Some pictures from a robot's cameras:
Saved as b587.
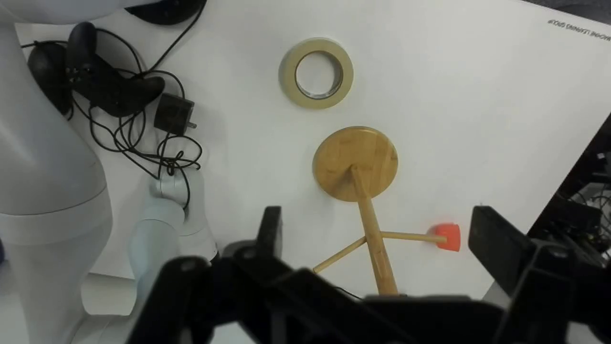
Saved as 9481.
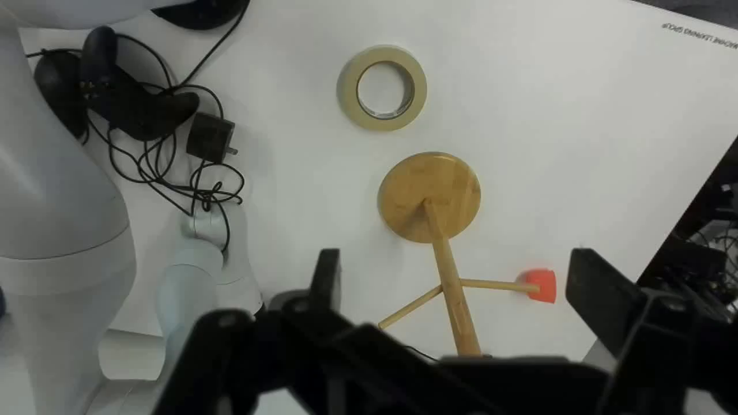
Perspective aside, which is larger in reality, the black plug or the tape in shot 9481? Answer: The tape
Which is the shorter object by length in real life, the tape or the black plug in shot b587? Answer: The black plug
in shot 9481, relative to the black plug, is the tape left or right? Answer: Right
